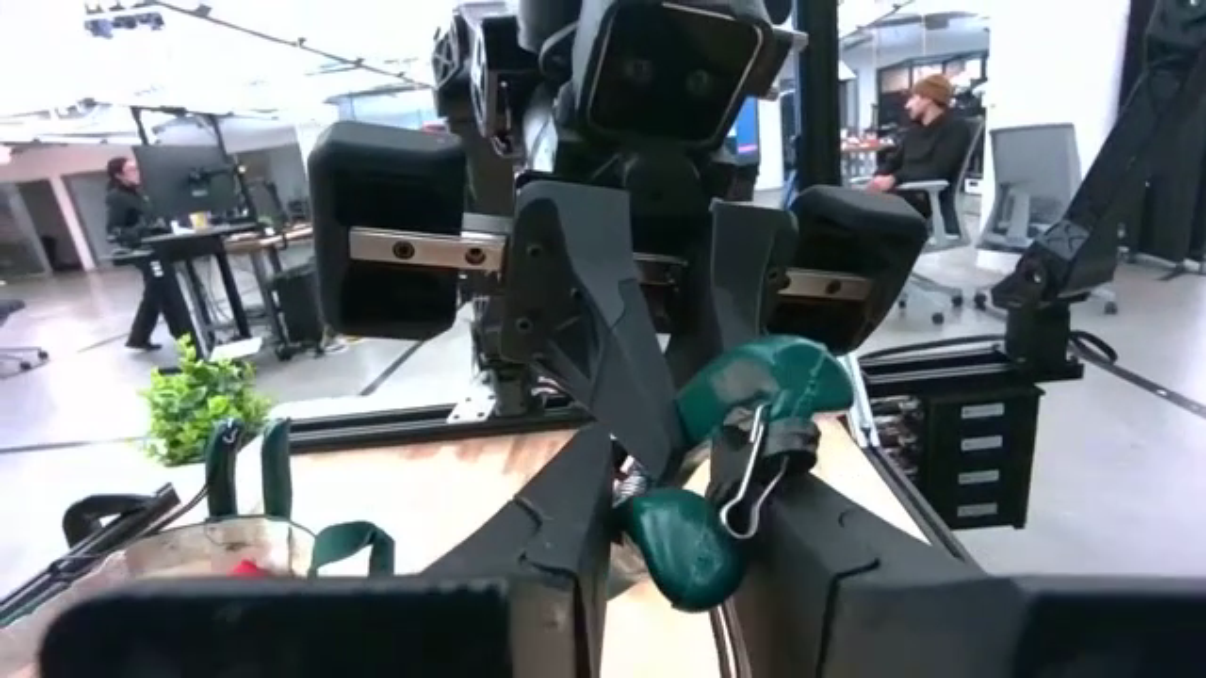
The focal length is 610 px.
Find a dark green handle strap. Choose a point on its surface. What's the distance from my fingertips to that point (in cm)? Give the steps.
Where the fingertips would meet: pixel (664, 451), depth ≈ 11.0 cm
Dark green handle strap: pixel (345, 537), depth ≈ 29.4 cm
Forward = object depth - fingertip depth = 29.4 - 11.0 = 18.4 cm
Right of the fingertips ≈ -13.7 cm
Down from the fingertips ≈ 7.4 cm
Distance = sqrt(forward^2 + right^2 + down^2) = sqrt(18.4^2 + (-13.7)^2 + 7.4^2) = 24.1 cm
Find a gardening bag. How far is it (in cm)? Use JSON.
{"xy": [236, 543], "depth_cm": 32.0}
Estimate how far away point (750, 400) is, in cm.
9.6
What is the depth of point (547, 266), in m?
0.162
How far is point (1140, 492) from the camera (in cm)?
178.9
